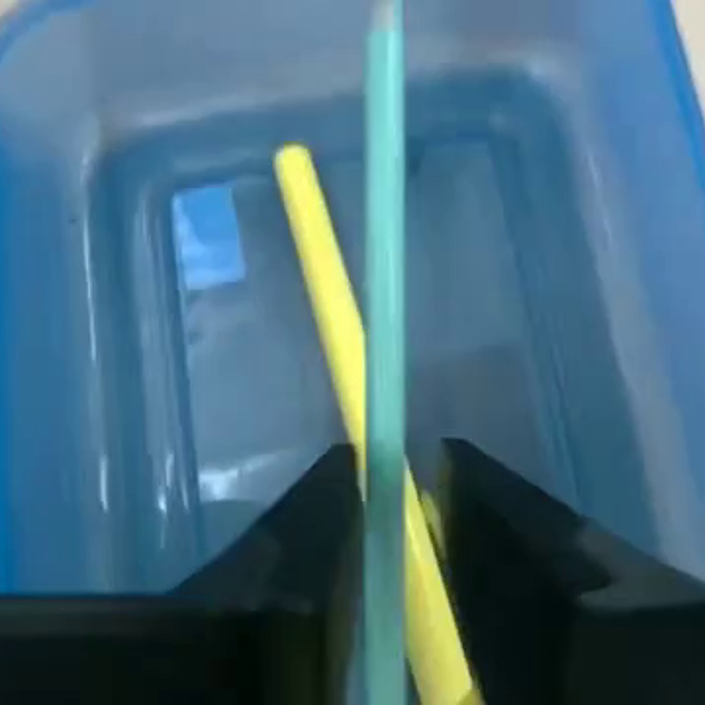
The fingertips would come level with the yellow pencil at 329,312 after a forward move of 3.2 centimetres.
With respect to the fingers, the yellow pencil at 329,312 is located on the left.
